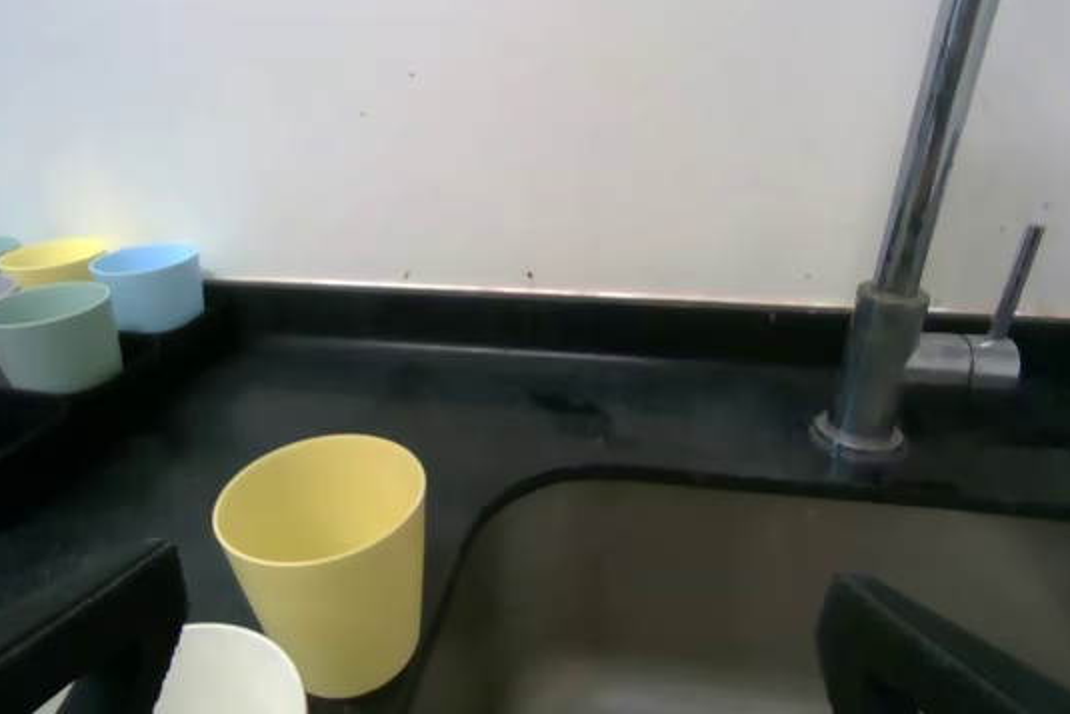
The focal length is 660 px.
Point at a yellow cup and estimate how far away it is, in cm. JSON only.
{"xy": [319, 511], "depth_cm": 28.1}
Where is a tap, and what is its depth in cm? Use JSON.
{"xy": [857, 433], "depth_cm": 39.4}
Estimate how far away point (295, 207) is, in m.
0.526
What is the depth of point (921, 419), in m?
0.423
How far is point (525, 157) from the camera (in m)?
0.474
